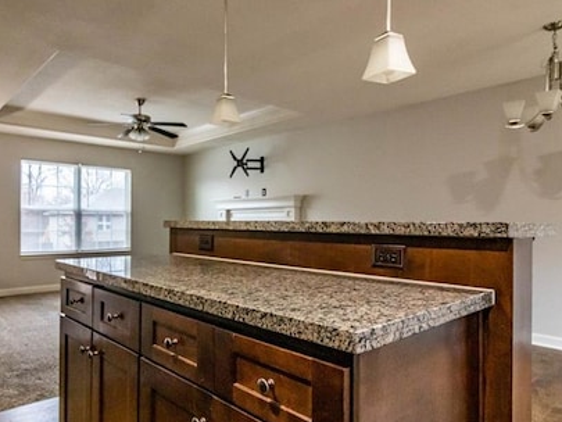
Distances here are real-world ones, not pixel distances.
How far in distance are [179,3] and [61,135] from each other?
4250mm

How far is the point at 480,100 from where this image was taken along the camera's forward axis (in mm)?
4532

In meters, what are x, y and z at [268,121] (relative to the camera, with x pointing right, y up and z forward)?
(-0.19, 1.21, 5.86)

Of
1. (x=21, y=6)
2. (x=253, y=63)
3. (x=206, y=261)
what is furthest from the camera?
(x=253, y=63)

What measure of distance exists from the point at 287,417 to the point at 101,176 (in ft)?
22.8

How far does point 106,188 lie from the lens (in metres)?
7.08

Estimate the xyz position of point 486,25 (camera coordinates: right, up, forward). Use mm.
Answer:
(1377, 1251, 3094)

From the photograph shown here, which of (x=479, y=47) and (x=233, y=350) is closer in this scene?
(x=233, y=350)

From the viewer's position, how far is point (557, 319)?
409 centimetres

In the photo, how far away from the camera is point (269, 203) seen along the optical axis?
6.42 metres

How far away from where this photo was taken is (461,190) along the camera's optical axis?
4650 millimetres

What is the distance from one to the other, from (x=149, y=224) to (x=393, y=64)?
674cm

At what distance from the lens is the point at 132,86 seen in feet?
15.1

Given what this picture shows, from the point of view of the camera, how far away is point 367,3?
2732 mm

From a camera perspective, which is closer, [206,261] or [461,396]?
[461,396]

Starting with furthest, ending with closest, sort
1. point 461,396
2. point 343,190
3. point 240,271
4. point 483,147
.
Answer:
point 343,190 > point 483,147 > point 240,271 > point 461,396

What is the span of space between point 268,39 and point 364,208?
2.82m

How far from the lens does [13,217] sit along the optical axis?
593 cm

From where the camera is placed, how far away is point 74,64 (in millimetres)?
3915

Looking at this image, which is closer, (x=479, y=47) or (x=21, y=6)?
(x=21, y=6)

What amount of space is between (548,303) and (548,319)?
15cm

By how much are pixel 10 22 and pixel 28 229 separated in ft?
14.0

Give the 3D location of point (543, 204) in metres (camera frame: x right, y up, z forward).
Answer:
(2.38, 0.05, 4.15)
